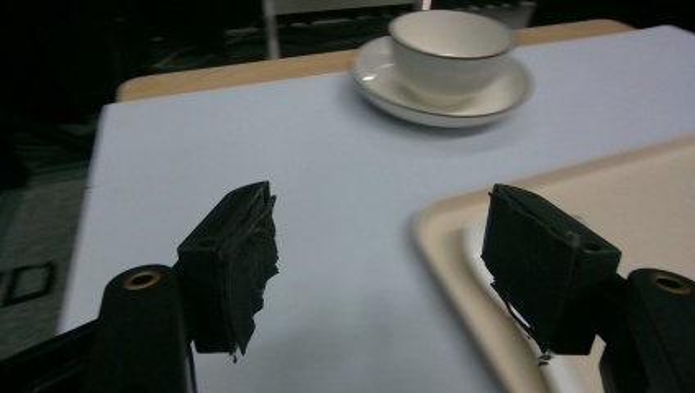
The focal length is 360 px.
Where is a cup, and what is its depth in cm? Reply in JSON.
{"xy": [453, 45], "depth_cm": 37.0}
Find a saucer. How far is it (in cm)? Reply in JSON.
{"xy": [499, 94], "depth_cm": 36.0}
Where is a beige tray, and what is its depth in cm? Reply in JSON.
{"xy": [628, 192], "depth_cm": 28.0}
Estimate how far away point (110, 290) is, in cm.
6.3
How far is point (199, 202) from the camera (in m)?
0.265
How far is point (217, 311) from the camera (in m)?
0.070
